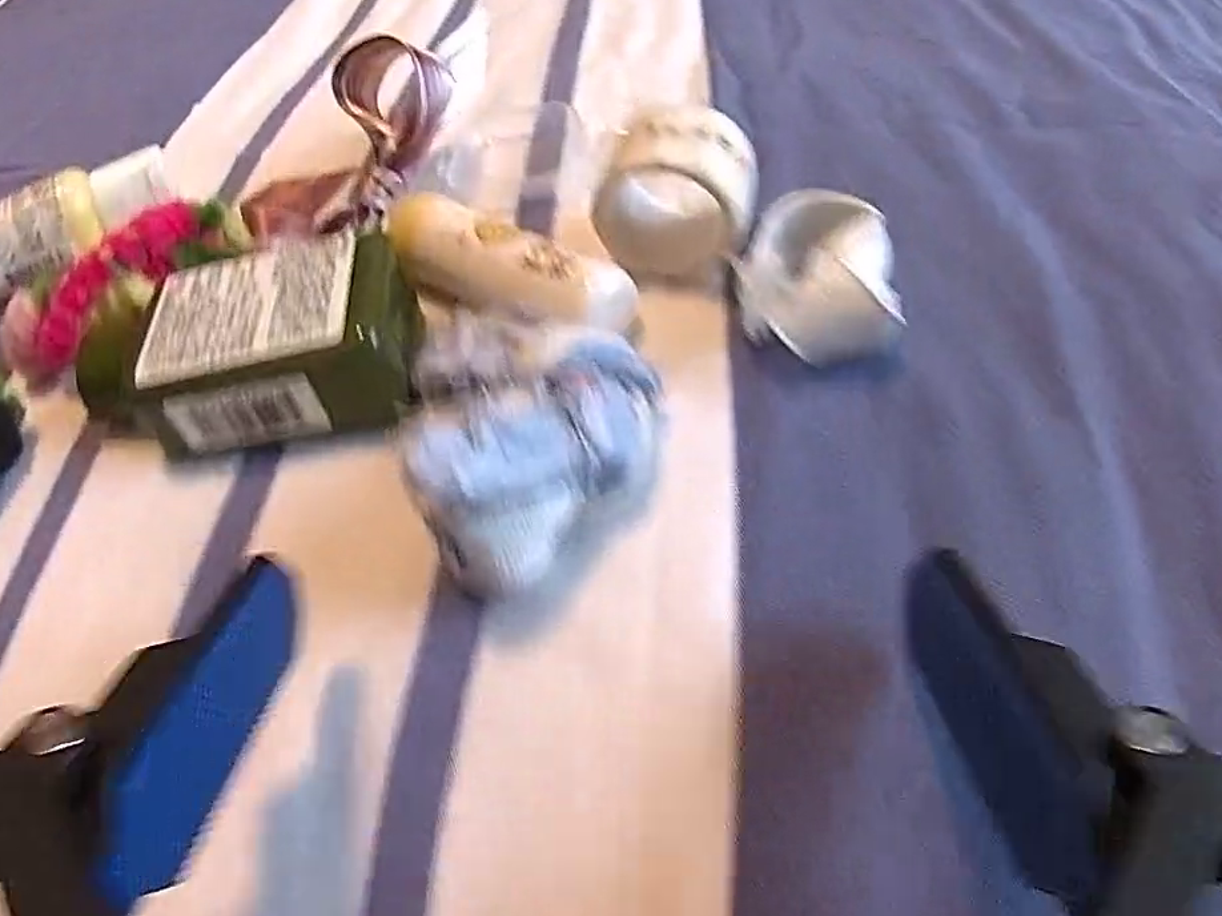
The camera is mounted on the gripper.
Edge to edge, how wide is the white bandage roll seen at (680, 181) (cm)? Tell me briefly.

3 centimetres

From where the camera stands, is the small yellow bottle seen at (23, 236) or the white bandage roll seen at (680, 181) closer? Tell me briefly.

The white bandage roll, by the look of it.

